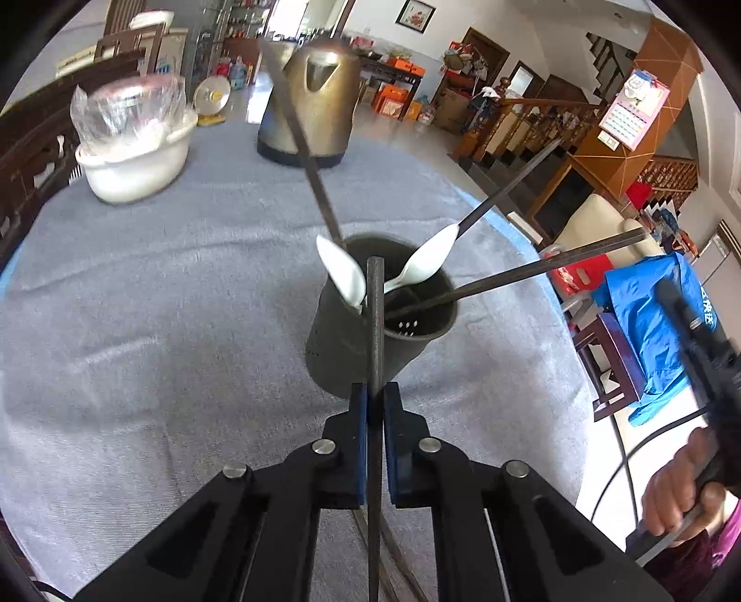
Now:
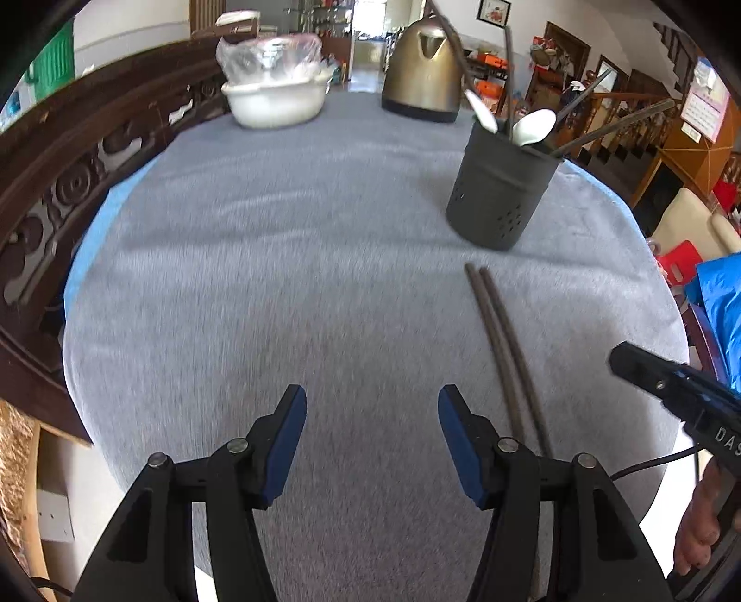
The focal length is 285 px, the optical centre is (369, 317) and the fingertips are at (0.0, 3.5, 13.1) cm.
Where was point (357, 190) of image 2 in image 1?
[205, 327]
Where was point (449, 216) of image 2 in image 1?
[309, 364]
